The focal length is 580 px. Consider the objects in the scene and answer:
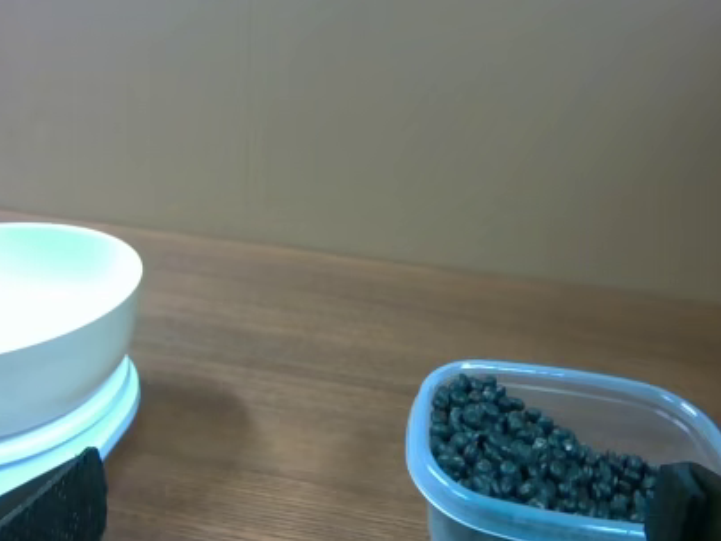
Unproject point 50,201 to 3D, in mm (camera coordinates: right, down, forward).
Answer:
(-357, -79, 682)

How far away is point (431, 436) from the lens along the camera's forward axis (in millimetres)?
282

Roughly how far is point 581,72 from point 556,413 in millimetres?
355

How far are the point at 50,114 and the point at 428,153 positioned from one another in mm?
410

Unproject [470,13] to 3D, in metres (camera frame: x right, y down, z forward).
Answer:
(0.103, -0.239, 0.532)

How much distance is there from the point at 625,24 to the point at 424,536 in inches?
18.52

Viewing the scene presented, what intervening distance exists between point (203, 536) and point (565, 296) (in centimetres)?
42.9

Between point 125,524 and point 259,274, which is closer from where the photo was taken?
point 125,524

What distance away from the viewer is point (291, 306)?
0.53 metres

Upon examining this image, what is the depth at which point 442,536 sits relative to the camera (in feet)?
0.91

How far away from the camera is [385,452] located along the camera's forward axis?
0.37m

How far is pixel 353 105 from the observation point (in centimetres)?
58.4

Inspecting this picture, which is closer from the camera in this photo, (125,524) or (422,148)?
(125,524)

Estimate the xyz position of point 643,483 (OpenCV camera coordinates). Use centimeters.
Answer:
(15.6, 11.7, 30.8)

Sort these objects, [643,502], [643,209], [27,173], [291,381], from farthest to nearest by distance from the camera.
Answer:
[27,173] > [643,209] > [291,381] > [643,502]

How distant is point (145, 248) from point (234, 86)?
19.3 cm

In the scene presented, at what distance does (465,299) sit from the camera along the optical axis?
56.7 centimetres

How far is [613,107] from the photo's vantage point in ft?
1.79

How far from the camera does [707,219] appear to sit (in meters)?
0.57

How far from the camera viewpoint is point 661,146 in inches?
21.72

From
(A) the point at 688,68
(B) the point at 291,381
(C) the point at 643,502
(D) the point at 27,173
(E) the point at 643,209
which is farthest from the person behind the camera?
(D) the point at 27,173

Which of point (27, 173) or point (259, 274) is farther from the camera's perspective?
point (27, 173)

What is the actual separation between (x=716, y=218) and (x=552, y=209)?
16.5 centimetres
